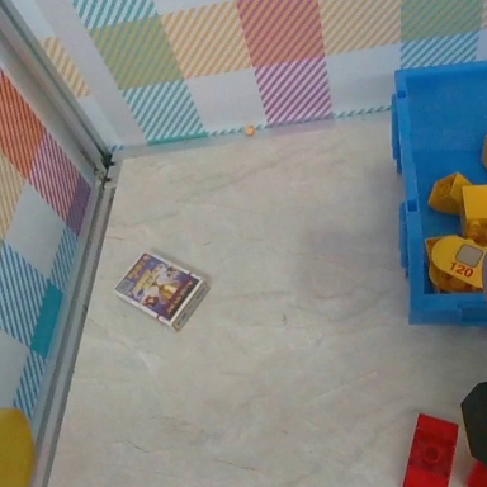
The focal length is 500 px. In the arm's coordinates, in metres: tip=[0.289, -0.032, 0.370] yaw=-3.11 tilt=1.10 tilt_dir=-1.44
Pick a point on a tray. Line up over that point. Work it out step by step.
Tray: at (414, 195)
Where the gripper would land: below the picture
Offset right in the picture ≈ 0.079 m
Offset up in the picture ≈ 0.250 m
Picture right, in the arm's axes = (cos(yaw), sin(yaw)) = (cos(-3.11), sin(-3.11)) = (-1.000, -0.032)
Picture up, in the arm's axes = (-sin(yaw), cos(yaw)) = (0.032, -1.000)
Move = offset right × picture right + offset up × picture up = 0.079 × (-1.000, -0.032) + 0.250 × (0.032, -1.000) = (-0.071, -0.253) m
New position = tip + move = (0.289, -0.032) + (-0.071, -0.253) = (0.218, -0.285) m
Length of the move = √((-0.071)² + (-0.253)²) = 0.263 m
Lined up to begin with (within 0.02 m)? 0.263 ≥ 0.02, so no
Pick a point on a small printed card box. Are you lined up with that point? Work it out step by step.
Small printed card box: at (162, 289)
Where the gripper would land: below the picture
Offset right in the picture ≈ -0.175 m
Offset up in the picture ≈ 0.248 m
Picture right, in the arm's axes = (cos(yaw), sin(yaw)) = (cos(-3.11), sin(-3.11)) = (-1.000, -0.032)
Picture up, in the arm's axes = (-sin(yaw), cos(yaw)) = (0.032, -1.000)
Move = offset right × picture right + offset up × picture up = -0.175 × (-1.000, -0.032) + 0.248 × (0.032, -1.000) = (0.183, -0.242) m
New position = tip + move = (0.289, -0.032) + (0.183, -0.242) = (0.472, -0.274) m
Length of the move = √(0.183² + (-0.242)²) = 0.303 m
Lined up (within 0.02 m)? 0.303 ≥ 0.02, so no
